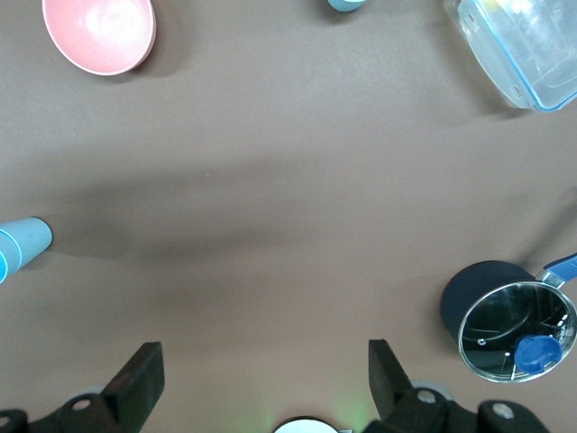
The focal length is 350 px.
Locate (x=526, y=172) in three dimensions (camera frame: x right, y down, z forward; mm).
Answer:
(355, -68, 521)

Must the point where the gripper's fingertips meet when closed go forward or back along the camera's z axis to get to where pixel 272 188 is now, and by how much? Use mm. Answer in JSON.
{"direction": "forward", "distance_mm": 374}

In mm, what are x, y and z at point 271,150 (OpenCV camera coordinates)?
(-28, -101, 521)

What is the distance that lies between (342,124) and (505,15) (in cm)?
23.4

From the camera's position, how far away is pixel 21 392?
2.183 feet

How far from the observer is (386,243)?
56.0cm

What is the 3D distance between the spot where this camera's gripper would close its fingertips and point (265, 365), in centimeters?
51.6

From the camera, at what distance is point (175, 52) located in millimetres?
486

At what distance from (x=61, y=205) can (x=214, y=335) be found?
0.331 metres

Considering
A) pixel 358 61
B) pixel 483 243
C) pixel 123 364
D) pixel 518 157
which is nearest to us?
pixel 358 61

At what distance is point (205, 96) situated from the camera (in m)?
0.502

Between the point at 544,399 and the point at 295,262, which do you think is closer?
the point at 295,262

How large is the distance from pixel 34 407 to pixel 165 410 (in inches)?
10.11

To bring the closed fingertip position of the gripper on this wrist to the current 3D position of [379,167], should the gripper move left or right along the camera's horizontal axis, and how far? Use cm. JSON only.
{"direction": "right", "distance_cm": 14.4}

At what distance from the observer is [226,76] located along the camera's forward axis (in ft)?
1.617

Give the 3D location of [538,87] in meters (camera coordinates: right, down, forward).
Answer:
(0.314, -0.165, 0.437)

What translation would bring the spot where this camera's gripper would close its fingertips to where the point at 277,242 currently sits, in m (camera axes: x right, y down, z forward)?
(-0.011, -0.021, 0.400)

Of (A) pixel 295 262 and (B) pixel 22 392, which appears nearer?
(A) pixel 295 262

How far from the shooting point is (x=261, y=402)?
659 mm

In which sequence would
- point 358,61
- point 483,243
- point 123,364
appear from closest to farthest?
1. point 358,61
2. point 483,243
3. point 123,364

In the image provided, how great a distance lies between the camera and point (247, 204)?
54.7 cm

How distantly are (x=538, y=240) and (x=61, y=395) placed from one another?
89.9 centimetres

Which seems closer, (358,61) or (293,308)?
(358,61)

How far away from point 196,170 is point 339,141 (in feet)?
0.721

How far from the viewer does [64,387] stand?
66.0 centimetres

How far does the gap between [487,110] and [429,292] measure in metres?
0.297

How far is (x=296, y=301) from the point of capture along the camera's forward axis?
59.4 cm
